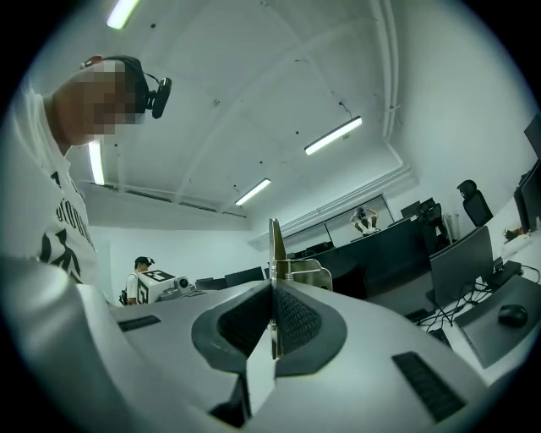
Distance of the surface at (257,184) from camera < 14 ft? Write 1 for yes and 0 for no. 1
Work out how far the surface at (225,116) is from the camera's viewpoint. ~5.4 ft
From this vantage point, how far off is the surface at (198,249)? ~10.4 ft
